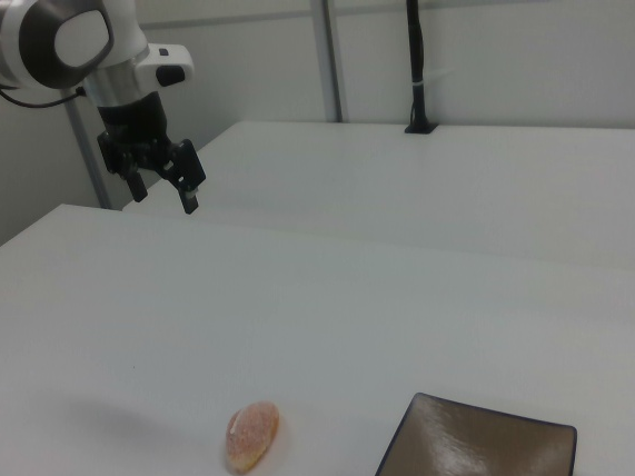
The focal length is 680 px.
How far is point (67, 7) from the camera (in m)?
0.663
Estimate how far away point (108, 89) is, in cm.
76.8
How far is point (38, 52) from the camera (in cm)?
65.2
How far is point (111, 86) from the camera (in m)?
0.766
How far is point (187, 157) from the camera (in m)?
0.834
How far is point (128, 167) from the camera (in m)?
0.884
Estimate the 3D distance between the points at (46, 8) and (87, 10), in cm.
4.1
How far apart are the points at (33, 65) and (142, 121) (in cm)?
16.9
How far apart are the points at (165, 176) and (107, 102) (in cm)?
11.9
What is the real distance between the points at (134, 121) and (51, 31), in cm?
16.8
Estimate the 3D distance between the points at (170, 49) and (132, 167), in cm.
16.9
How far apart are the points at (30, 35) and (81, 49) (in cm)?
5.2
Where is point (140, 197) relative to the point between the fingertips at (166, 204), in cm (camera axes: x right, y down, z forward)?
-3.8, -1.1, 1.7
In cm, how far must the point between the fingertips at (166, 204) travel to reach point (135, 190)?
4.8
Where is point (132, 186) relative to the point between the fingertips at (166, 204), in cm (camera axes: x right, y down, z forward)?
-4.5, -2.4, -0.1
